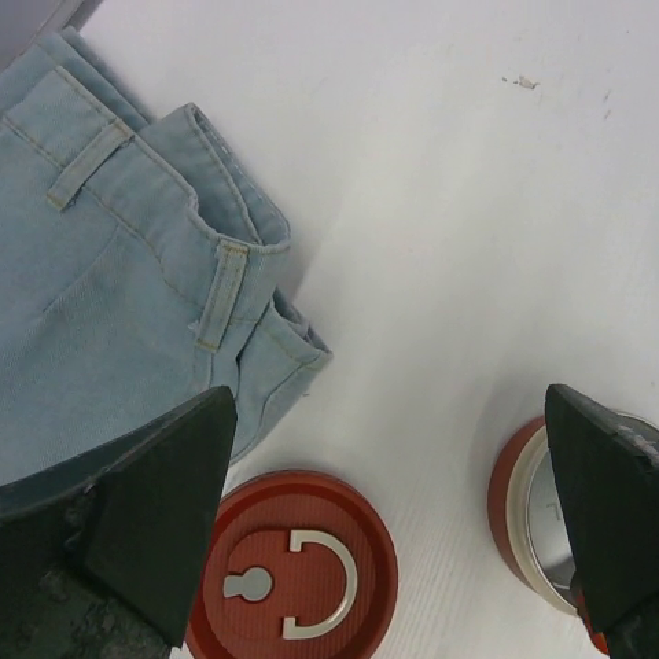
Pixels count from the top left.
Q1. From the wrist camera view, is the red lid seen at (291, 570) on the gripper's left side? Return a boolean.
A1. true

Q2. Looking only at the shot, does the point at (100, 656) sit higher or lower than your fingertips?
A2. lower

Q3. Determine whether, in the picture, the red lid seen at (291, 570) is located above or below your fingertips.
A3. below

